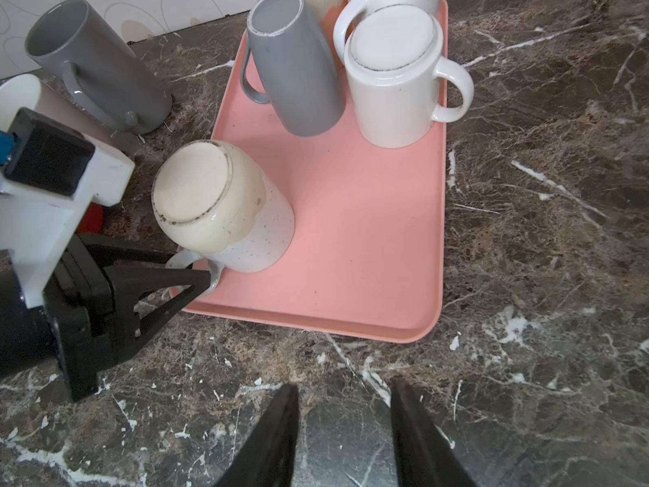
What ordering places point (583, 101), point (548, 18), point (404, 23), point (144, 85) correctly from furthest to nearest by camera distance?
point (144, 85) → point (548, 18) → point (583, 101) → point (404, 23)

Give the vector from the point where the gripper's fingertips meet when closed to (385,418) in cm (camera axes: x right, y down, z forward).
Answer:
(4.2, 8.0, 11.9)

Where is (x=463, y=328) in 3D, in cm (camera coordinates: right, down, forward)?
(11.4, 6.5, 21.5)

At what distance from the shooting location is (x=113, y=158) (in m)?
0.163

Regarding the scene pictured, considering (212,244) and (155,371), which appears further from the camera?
(155,371)

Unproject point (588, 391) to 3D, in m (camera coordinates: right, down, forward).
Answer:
(0.189, 0.099, 0.181)

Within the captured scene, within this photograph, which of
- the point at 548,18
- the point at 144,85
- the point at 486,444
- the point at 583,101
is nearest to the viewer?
the point at 486,444

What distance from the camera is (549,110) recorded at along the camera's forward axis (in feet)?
0.811

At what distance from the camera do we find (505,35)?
285mm

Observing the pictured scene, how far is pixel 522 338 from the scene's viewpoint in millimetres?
202

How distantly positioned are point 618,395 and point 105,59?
0.549 meters

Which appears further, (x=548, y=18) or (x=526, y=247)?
(x=548, y=18)

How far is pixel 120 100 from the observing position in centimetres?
34.3

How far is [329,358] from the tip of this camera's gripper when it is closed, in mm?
151

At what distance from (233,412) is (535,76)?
423mm

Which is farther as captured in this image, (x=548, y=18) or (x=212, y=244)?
(x=548, y=18)

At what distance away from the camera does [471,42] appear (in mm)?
294

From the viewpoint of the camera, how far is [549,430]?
0.182 m

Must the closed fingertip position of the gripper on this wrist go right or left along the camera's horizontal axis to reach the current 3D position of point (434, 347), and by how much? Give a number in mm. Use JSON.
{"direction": "right", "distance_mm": 84}

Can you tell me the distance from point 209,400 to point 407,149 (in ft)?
0.971

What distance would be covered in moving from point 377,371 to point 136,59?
1.427 feet

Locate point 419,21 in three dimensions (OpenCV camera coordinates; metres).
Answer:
(0.077, -0.168, 0.214)

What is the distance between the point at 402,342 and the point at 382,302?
36mm

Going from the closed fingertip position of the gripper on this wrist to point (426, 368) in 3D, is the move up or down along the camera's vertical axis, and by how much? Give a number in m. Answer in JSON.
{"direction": "down", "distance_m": 0.045}

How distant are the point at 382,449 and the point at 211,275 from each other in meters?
0.209

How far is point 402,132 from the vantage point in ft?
0.848

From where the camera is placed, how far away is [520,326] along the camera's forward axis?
204 millimetres
